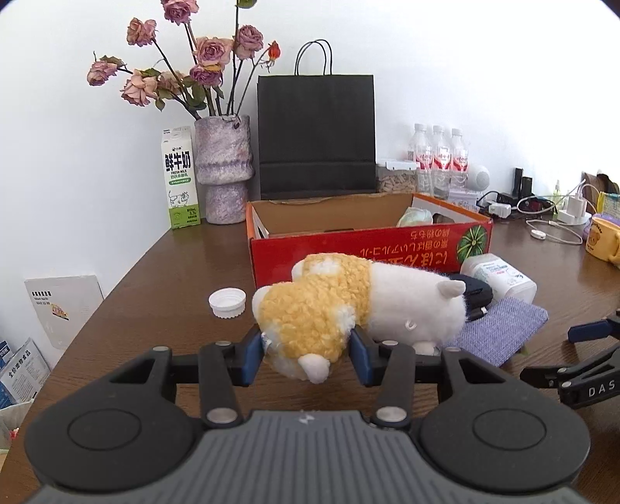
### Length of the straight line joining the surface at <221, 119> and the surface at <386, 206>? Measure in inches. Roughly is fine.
My estimate is 15 inches.

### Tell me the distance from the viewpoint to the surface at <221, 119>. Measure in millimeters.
It's roughly 527 millimeters from the lens.

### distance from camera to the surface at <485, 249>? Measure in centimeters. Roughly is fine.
That's 36 centimeters.

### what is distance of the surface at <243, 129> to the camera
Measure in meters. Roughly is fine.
It's 0.57 meters away.

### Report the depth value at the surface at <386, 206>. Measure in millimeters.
It's roughly 543 millimeters from the lens.

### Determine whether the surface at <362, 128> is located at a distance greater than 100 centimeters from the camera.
No.

